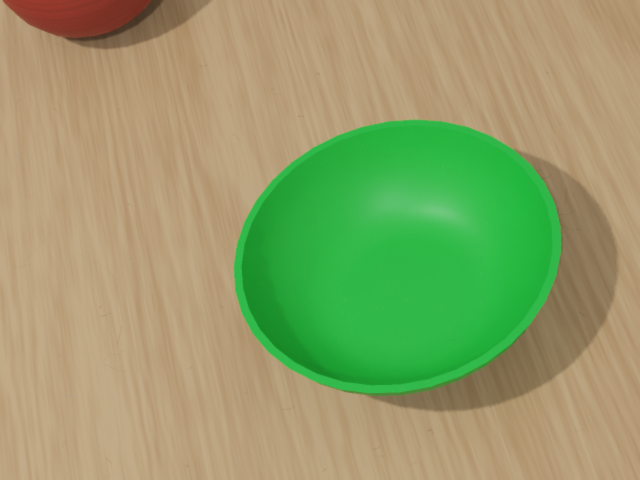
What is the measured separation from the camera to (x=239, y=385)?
1.754 feet

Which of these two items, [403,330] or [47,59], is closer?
[403,330]

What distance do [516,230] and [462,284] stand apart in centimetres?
2.8

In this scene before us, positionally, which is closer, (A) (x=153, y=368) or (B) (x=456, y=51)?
(A) (x=153, y=368)

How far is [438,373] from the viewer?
0.506 m

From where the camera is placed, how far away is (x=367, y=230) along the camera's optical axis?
557 millimetres

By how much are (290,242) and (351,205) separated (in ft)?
0.096

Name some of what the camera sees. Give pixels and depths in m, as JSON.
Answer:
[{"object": "bowl", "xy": [397, 257], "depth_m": 0.548}]

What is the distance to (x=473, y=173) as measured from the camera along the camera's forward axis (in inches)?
21.43

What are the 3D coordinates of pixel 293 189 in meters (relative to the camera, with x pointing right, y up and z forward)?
(-0.010, 0.019, 0.548)

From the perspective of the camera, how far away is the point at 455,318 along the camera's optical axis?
1.730ft

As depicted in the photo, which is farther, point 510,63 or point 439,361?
point 510,63

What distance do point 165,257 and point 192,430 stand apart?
81 millimetres

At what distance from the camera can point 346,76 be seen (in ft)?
2.012

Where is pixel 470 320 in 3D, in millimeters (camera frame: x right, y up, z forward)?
(55, -29, 526)

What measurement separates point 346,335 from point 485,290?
0.054 metres

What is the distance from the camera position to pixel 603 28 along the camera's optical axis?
59.9 centimetres

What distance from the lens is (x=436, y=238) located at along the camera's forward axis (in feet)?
1.804
